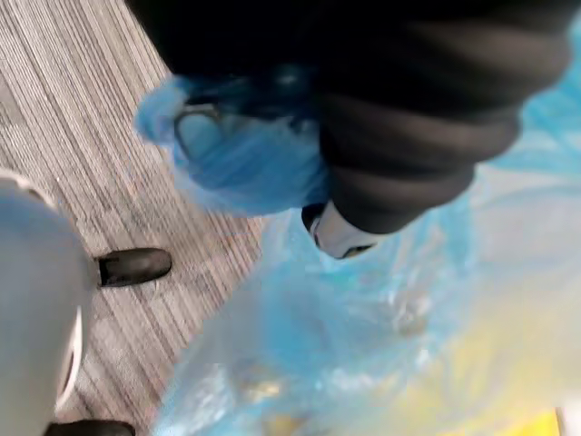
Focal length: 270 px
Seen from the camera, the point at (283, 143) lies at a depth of 0.082 m.
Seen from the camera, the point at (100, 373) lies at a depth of 0.508 m.
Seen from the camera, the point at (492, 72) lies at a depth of 0.044 m.
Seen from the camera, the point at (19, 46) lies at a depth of 0.463 m.
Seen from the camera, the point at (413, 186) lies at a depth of 0.063 m.
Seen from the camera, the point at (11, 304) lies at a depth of 0.138 m.
